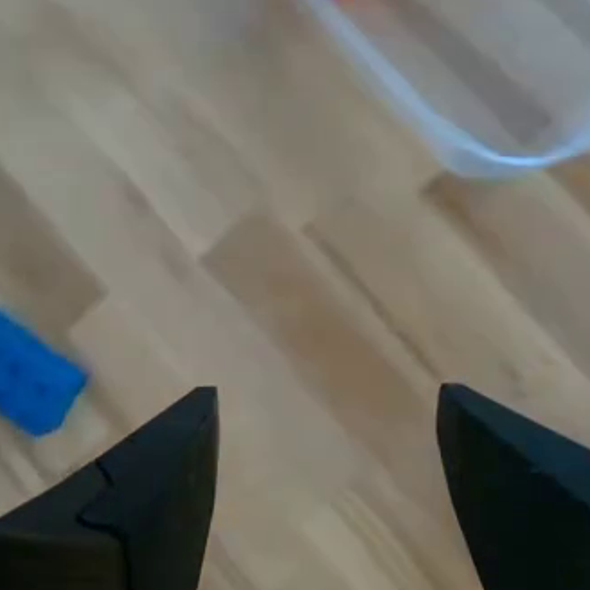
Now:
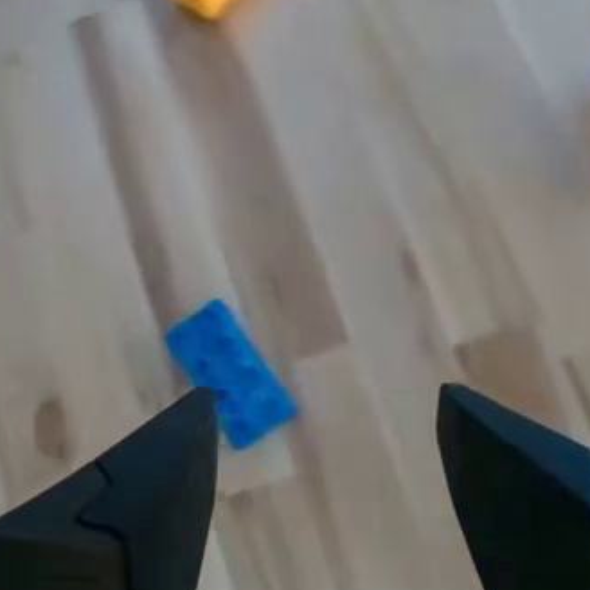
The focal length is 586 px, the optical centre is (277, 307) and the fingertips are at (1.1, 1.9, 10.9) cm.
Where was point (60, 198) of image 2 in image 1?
out of view
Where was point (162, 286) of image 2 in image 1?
out of view
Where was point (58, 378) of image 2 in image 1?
out of view
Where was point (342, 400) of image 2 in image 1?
[123, 348]
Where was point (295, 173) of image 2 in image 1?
out of view
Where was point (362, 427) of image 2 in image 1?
[148, 366]
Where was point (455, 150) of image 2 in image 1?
[137, 61]
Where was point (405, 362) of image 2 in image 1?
[165, 290]
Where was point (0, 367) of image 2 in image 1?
out of view
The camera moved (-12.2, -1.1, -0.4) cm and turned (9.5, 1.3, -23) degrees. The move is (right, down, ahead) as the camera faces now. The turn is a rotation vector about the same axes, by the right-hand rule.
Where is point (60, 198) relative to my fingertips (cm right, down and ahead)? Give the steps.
Match in image 1: out of view, so can't triangulate
Depth by eye ≈ 31.9 cm
Right of the camera = (x - centre x) · depth / focal length = (60 - 277) · 31.9 / 586 = -11.8 cm
Down from the camera = (y - centre y) · depth / focal length = (198 - 307) · 31.9 / 586 = -5.9 cm
From the fingertips = (right, down, depth) - fingertips = (-11.8, -5.9, 31.9) - (1.1, 1.9, 10.9) = (-12.9, -7.8, 21.0) cm
Between the fingers? no
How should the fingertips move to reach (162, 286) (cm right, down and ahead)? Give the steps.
Match in image 1: out of view, so can't triangulate
Depth by eye ≈ 30.0 cm
Right of the camera = (x - centre x) · depth / focal length = (162 - 277) · 30.0 / 586 = -5.9 cm
Down from the camera = (y - centre y) · depth / focal length = (286 - 307) · 30.0 / 586 = -1.1 cm
From the fingertips = (right, down, depth) - fingertips = (-5.9, -1.1, 30.0) - (1.1, 1.9, 10.9) = (-7.0, -3.0, 19.1) cm
Between the fingers? no
